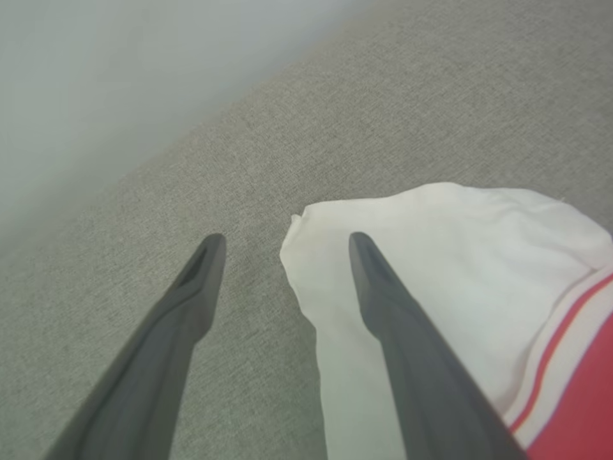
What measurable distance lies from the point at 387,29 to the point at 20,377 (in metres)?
0.335

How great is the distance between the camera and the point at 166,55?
286 mm

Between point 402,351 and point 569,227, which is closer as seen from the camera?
point 402,351

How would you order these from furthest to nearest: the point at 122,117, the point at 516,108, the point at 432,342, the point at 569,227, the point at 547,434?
the point at 122,117 > the point at 516,108 > the point at 569,227 > the point at 547,434 > the point at 432,342

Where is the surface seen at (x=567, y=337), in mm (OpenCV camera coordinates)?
(108, 44, 128)

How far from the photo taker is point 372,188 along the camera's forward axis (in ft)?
0.574

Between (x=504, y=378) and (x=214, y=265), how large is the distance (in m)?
0.123

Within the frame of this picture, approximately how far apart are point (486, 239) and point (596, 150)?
0.085 m

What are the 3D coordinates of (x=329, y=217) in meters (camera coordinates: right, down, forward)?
(0.013, -0.007, 0.168)

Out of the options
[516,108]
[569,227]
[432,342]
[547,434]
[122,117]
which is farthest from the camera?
[122,117]

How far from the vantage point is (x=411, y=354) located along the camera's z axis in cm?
6.6

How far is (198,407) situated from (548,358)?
155 millimetres

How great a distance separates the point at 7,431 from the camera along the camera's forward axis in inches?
6.41

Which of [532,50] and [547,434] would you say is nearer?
[547,434]

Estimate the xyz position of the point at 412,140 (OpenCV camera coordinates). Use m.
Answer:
(0.062, -0.053, 0.183)

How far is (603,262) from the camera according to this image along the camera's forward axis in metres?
0.131

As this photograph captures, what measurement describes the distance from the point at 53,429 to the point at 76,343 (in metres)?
0.044

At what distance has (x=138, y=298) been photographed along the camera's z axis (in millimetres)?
178

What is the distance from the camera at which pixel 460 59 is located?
0.201 m

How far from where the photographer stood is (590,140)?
164 millimetres

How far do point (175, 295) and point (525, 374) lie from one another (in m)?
0.136

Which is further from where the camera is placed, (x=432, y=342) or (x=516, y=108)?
(x=516, y=108)

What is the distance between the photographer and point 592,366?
124 mm
